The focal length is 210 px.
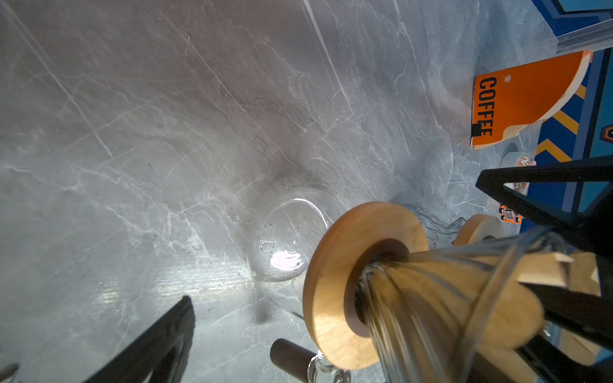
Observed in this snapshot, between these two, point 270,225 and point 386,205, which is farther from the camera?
point 270,225

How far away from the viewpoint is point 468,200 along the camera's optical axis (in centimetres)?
41.6

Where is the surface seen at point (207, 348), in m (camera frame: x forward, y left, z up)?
(0.214, 0.090, -0.150)

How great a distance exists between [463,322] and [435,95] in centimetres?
34.9

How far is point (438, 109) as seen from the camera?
339 millimetres

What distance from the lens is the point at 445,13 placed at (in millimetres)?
320

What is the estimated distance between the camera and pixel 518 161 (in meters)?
0.477

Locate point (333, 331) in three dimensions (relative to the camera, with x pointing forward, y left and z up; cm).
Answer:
(12.1, -2.0, -7.6)

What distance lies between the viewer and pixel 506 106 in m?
0.344

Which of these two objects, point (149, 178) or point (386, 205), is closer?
point (386, 205)

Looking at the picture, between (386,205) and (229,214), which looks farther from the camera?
(229,214)

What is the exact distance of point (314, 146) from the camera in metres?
0.242

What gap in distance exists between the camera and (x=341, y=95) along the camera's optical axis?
0.251 m

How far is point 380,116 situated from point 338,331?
0.245m

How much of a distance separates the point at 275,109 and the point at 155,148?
0.363 feet

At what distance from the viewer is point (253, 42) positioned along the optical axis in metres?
0.199

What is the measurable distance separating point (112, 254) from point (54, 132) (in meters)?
0.090
